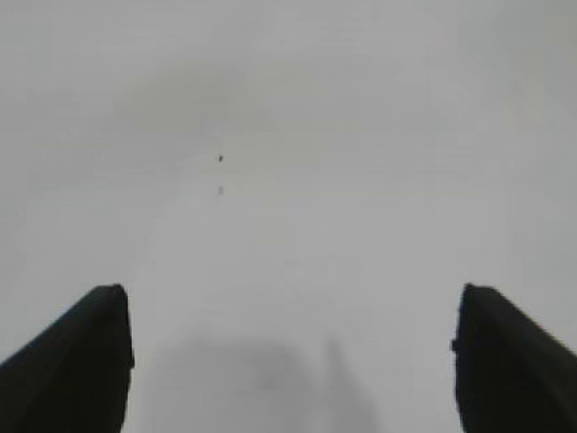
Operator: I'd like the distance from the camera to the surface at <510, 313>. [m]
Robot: about 0.108 metres
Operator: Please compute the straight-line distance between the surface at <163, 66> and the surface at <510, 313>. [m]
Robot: about 0.351 metres
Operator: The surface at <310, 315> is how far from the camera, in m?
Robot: about 0.367 metres
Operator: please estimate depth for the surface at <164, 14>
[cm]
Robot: about 43.3 centimetres
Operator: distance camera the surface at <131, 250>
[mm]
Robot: about 394 millimetres
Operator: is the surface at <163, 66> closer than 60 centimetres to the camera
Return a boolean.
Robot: true
